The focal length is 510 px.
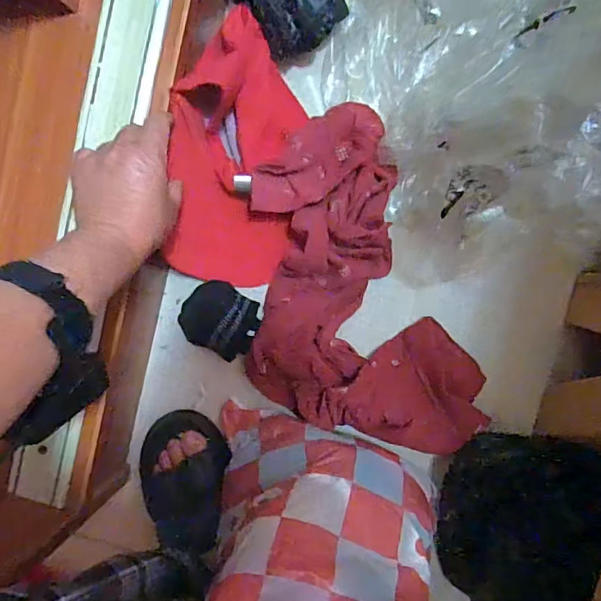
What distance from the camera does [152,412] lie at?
1.914 ft

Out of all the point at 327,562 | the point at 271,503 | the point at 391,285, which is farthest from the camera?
the point at 391,285

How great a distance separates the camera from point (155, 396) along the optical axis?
0.581m

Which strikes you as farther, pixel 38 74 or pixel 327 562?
pixel 38 74

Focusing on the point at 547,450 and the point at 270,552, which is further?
the point at 547,450

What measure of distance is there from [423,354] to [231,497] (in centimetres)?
23.6

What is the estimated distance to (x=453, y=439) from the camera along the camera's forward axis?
19.51 inches

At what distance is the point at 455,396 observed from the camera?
19.90 inches

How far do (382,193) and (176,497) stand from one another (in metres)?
0.377

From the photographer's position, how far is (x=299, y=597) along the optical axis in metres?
0.360

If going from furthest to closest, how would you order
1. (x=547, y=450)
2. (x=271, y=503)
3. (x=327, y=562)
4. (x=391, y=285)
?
1. (x=391, y=285)
2. (x=547, y=450)
3. (x=271, y=503)
4. (x=327, y=562)

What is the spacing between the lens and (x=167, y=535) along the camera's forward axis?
53.2cm

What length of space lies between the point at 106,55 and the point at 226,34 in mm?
107

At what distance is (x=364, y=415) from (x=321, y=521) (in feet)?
0.410

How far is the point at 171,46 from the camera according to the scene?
1.464 ft

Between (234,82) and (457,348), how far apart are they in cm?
33.9

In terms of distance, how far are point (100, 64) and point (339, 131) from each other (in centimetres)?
22.6

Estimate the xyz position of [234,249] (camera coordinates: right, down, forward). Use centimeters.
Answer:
(-7.0, -5.4, 54.2)

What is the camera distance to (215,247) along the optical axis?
532 millimetres

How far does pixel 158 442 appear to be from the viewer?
565 millimetres

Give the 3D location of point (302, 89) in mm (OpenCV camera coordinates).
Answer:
(2, -220, 532)

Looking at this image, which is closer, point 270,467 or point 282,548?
point 282,548

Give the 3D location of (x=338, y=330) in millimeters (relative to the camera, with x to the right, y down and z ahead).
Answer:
(40, 31, 542)
